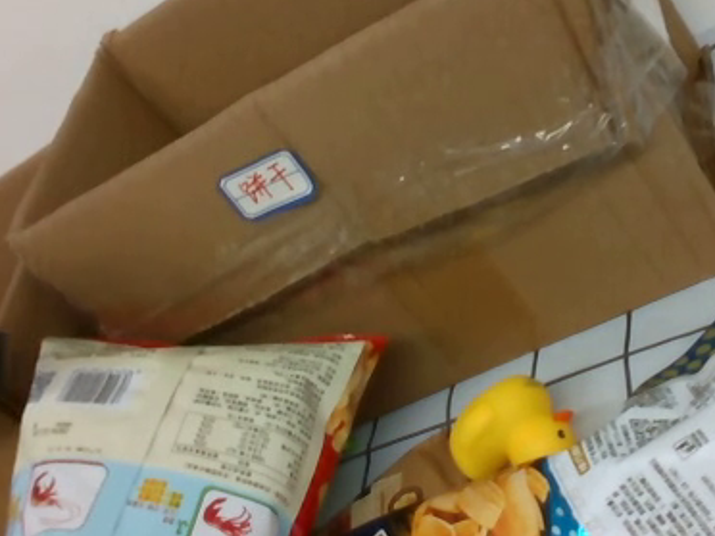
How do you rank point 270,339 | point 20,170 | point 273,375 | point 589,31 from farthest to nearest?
point 20,170 → point 270,339 → point 273,375 → point 589,31

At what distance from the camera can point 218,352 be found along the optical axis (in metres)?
0.51

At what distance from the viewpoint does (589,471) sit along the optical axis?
0.40 m

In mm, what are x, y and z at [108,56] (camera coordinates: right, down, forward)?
(-133, -113, 645)

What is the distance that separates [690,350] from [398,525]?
136 millimetres

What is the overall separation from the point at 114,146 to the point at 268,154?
0.569 feet

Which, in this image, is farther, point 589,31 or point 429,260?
point 429,260

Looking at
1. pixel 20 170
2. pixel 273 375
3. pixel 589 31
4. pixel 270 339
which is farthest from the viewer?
pixel 20 170

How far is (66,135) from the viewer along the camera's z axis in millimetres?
592

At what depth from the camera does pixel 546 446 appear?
473 millimetres

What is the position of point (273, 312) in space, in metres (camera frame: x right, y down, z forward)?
(-0.039, 0.021, 0.542)

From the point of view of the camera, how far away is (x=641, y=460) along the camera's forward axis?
15.28 inches

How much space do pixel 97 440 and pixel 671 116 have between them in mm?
270

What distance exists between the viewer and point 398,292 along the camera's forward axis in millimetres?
529

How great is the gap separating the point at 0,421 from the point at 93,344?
0.209 ft

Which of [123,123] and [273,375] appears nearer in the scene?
[273,375]

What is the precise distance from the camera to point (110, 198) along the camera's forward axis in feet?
1.64

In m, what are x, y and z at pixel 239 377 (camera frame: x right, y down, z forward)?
(-0.050, 0.046, 0.494)

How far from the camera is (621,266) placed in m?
0.51

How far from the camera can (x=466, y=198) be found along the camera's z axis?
1.567 feet

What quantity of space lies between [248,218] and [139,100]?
0.19 m

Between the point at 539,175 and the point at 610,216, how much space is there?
0.133ft
